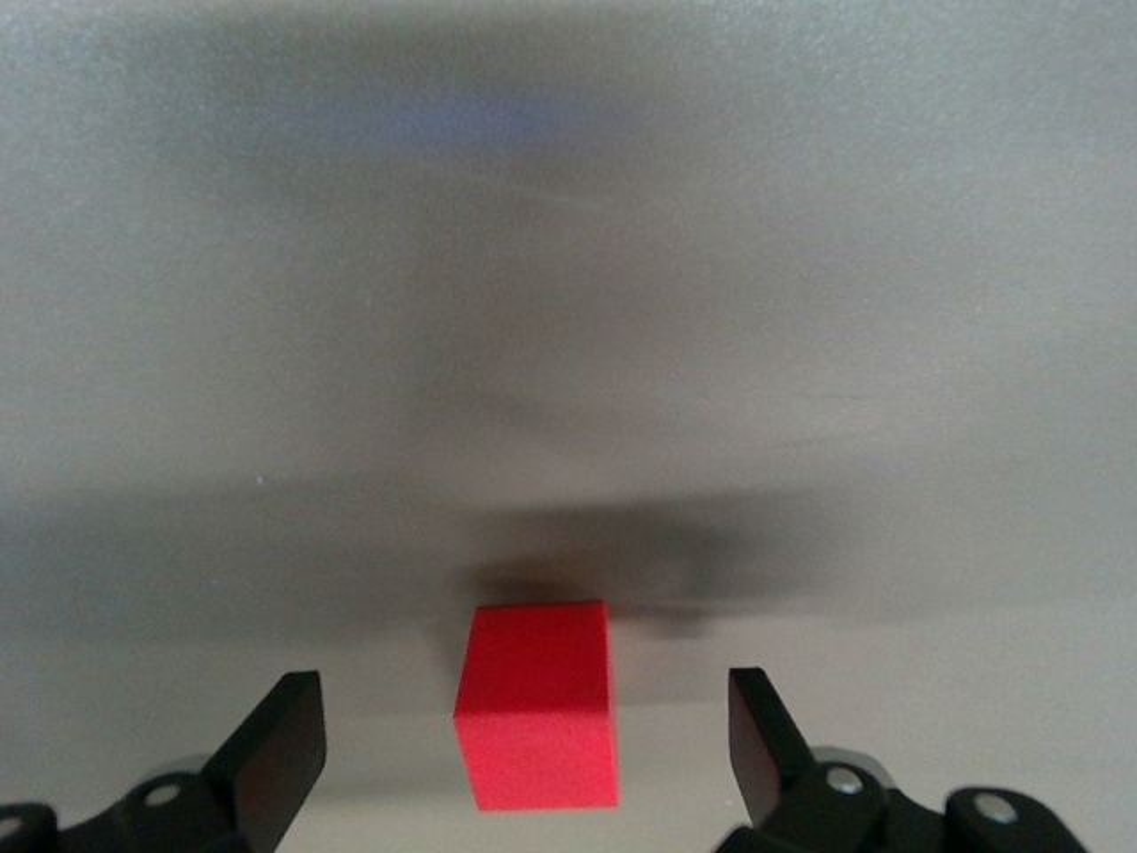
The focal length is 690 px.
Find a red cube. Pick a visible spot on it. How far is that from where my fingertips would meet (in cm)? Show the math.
Where the fingertips would meet: pixel (526, 679), depth ≈ 16.4 cm
Red cube: pixel (535, 720), depth ≈ 15.1 cm
Ahead = object depth − fingertip depth = 15.1 − 16.4 = -1.3 cm
Right of the fingertips ≈ 0.3 cm
Down from the fingertips ≈ 0.5 cm
Total distance = √(ahead² + right² + down²) = √((-1.3)² + 0.3² + 0.5²) = 1.4 cm
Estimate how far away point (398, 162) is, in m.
0.126
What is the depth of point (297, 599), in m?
0.179
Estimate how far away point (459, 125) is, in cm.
12.3
